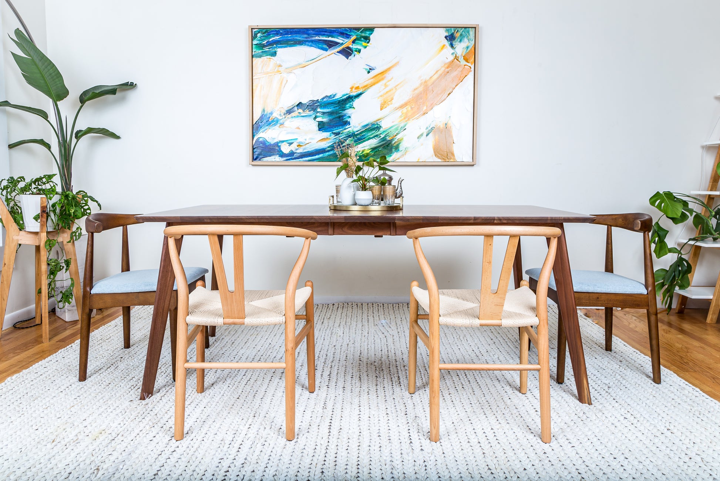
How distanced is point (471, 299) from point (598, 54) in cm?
242

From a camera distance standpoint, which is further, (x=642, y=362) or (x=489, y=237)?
(x=642, y=362)

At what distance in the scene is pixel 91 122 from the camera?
121 inches

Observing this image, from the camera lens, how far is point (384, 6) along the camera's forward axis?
9.70 ft

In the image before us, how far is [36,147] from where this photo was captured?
2.88 metres

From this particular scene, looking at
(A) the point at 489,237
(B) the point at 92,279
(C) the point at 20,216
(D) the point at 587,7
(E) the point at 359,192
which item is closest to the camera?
(A) the point at 489,237

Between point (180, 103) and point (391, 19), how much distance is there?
5.44ft

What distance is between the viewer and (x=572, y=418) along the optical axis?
5.07ft

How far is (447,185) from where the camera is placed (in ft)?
10.1

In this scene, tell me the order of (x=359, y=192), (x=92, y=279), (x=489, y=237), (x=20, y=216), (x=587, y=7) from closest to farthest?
(x=489, y=237)
(x=92, y=279)
(x=359, y=192)
(x=20, y=216)
(x=587, y=7)

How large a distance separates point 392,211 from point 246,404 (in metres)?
1.03

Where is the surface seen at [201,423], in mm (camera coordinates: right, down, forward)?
(-575, 663, 1502)

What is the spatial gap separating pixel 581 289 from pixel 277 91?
2373 mm

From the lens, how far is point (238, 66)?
3021 millimetres

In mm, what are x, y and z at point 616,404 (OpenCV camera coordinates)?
(1024, 656, 1649)

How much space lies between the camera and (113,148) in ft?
10.1

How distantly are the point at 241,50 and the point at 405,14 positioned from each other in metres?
1.21

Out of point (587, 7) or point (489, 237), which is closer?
point (489, 237)

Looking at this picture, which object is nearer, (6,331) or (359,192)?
(359,192)

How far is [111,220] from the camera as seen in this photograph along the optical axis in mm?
1882

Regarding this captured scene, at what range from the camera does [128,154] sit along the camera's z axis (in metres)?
3.09

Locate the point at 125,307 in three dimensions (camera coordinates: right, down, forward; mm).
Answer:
(-1279, 368, 2260)

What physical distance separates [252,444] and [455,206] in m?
1.52
